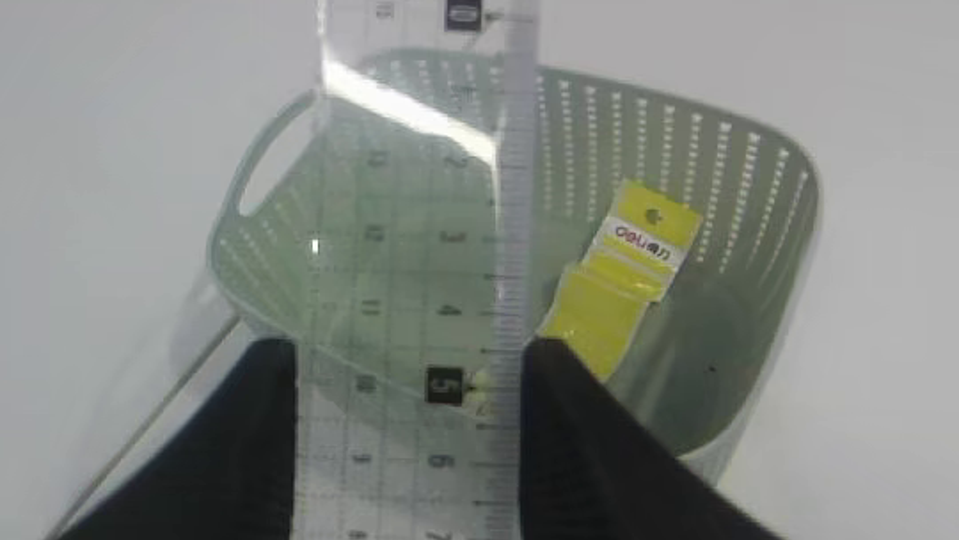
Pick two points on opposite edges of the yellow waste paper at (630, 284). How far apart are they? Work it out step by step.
Real span ~ 3.7 cm
Opposite edges: (585, 255), (657, 301)
Span in the image = sqrt((657 - 585)**2 + (301 - 255)**2) = 85 px
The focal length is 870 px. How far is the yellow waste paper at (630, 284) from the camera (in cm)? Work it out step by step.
Depth = focal length * real span / span in the image = 870 * 3.7 / 85 = 37.9 cm
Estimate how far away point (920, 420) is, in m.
0.330
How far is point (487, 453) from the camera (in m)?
0.119
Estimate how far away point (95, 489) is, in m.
0.389
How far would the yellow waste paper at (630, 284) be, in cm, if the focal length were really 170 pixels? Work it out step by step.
Depth = focal length * real span / span in the image = 170 * 3.7 / 85 = 7.4 cm
